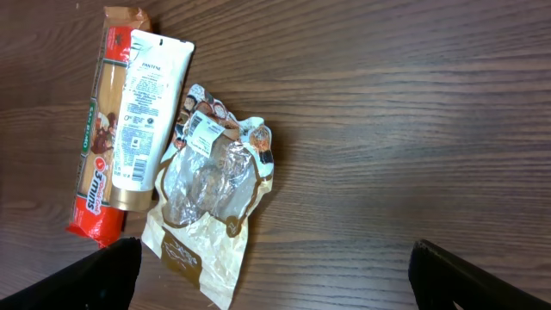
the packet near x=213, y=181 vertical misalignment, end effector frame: down by 79 mm
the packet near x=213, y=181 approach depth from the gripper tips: 186 mm
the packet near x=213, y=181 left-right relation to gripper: left
